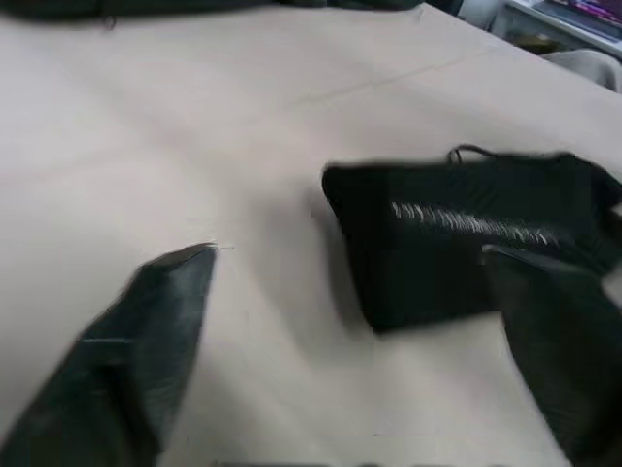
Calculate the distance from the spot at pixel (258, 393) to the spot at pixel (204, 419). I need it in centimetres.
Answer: 1.8 cm
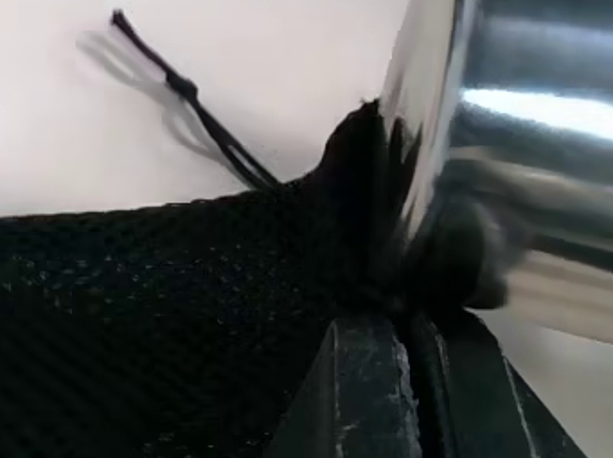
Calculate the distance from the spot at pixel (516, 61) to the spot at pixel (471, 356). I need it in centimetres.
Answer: 3.3 cm
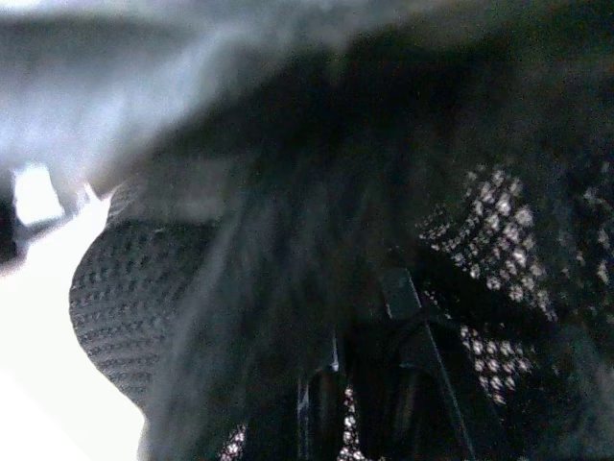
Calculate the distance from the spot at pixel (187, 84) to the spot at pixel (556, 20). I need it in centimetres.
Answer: 7.6 cm
